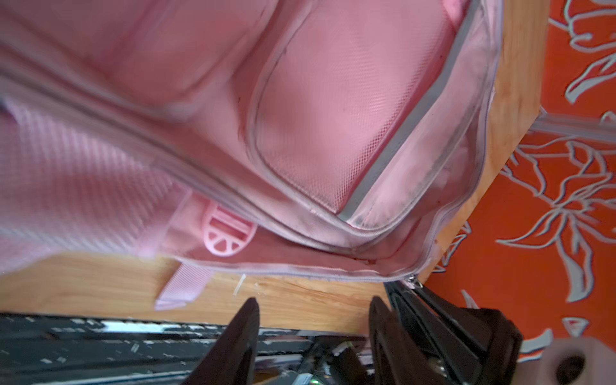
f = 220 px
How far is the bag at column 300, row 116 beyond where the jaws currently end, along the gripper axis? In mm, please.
Around 76 mm forward.
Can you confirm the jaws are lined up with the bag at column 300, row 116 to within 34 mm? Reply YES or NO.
NO
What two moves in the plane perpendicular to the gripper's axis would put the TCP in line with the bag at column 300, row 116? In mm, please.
You'd move 6 mm left and 63 mm up.
